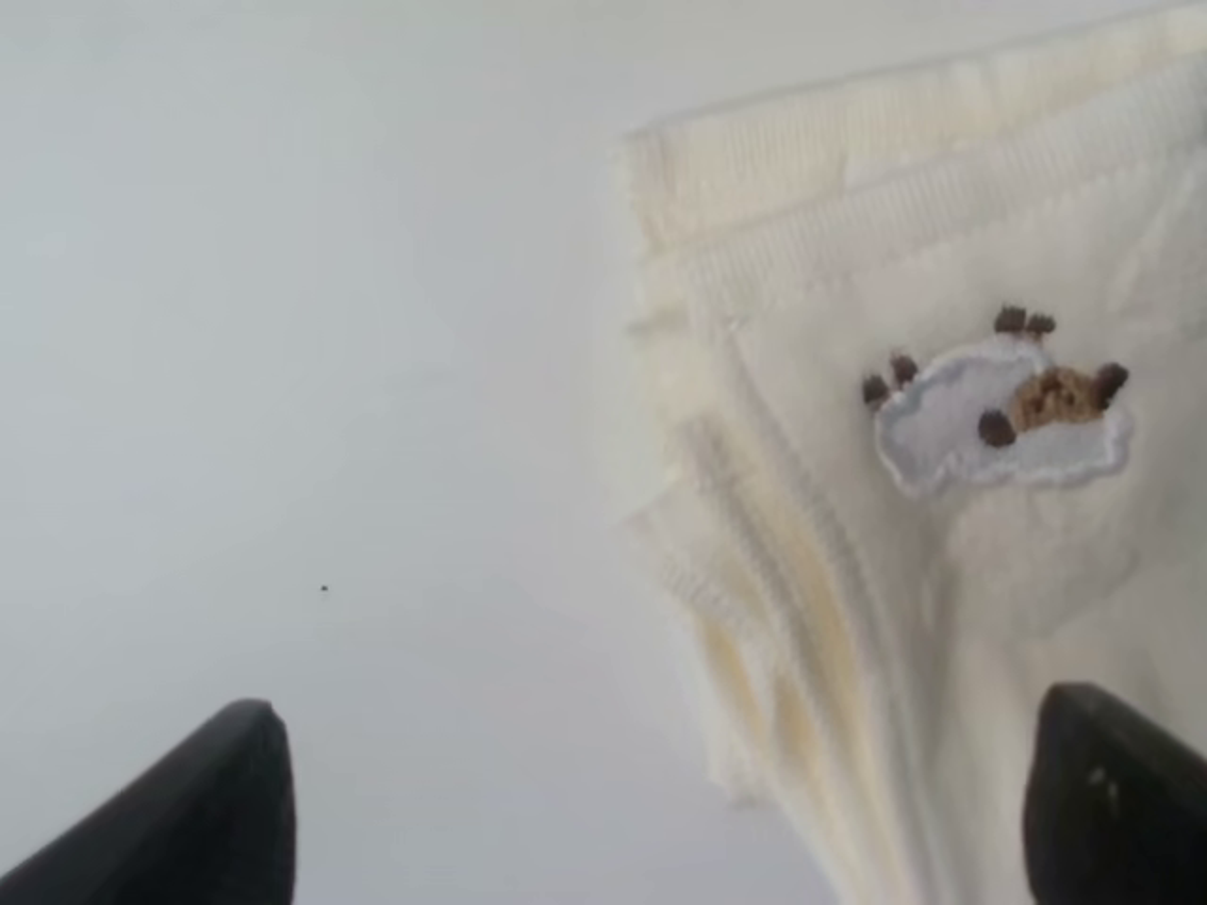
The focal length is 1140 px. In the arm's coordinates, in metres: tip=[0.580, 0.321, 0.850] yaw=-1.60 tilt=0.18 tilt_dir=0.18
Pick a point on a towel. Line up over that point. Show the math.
Towel: pixel (915, 330)
Spot straight below the gripper: (650, 479)
Offset right in the picture ≈ 0.051 m
Offset up in the picture ≈ 0.031 m
Picture right, in the arm's axes = (cos(yaw), sin(yaw)) = (cos(-1.60), sin(-1.60)) = (-0.029, -1.000)
Picture up, in the arm's axes = (-sin(yaw), cos(yaw)) = (1.000, -0.029)
Move = offset right × picture right + offset up × picture up = 0.051 × (-0.029, -1.000) + 0.031 × (1.000, -0.029) = (0.030, -0.052) m
New position = tip + move = (0.580, 0.321) + (0.030, -0.052) = (0.610, 0.269) m
Distance to move = √(0.030² + (-0.052)²) = 0.060 m
Already lined up (within 0.02 m)? 0.060 ≥ 0.02, so no
